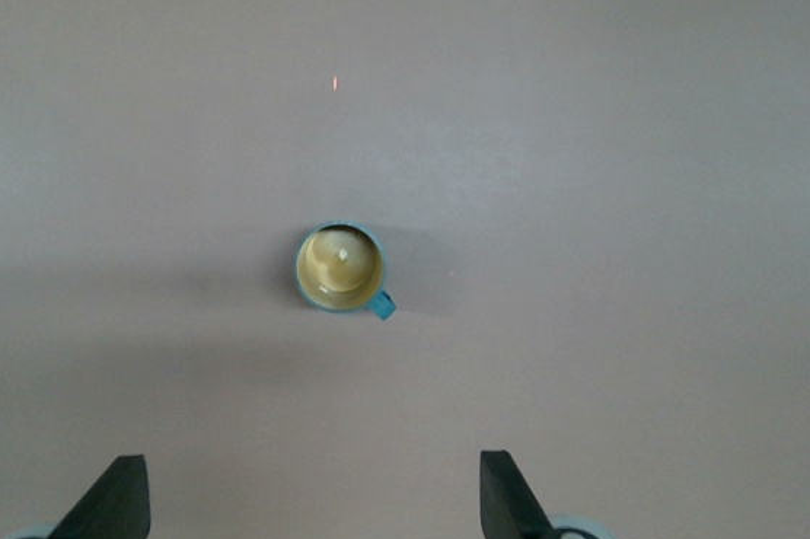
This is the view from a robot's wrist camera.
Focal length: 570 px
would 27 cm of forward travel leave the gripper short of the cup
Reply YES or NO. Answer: YES
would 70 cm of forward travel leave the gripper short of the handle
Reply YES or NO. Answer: NO
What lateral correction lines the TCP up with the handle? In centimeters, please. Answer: right 4.6 cm
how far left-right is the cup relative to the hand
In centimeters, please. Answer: right 0.3 cm
